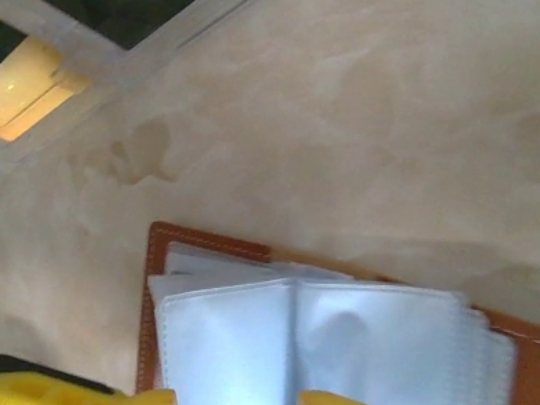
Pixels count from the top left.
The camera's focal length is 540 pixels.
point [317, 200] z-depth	18 cm.
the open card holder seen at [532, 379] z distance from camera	13 cm.
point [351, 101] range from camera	17 cm.
